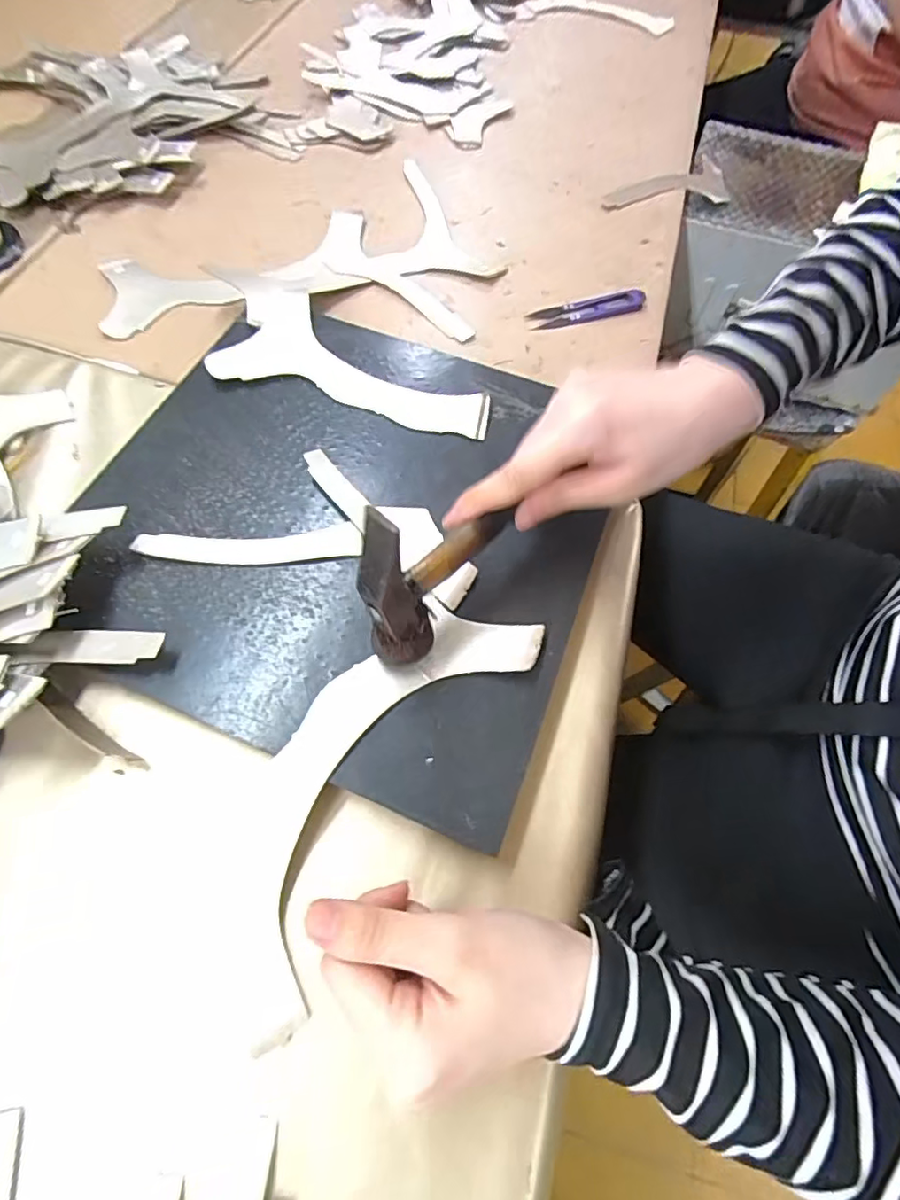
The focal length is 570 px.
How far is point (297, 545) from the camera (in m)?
0.340
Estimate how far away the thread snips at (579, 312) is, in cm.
47.7
